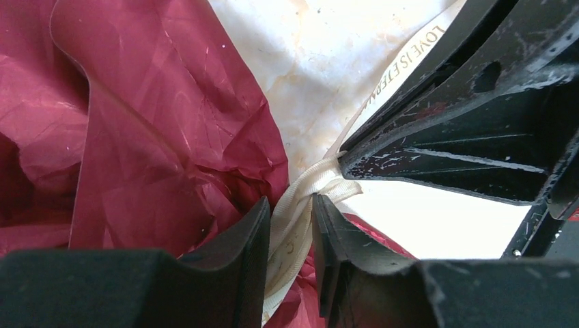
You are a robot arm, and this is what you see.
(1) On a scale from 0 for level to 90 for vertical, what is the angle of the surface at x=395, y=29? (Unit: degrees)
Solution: 0 degrees
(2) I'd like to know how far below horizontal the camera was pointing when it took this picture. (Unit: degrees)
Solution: 77 degrees
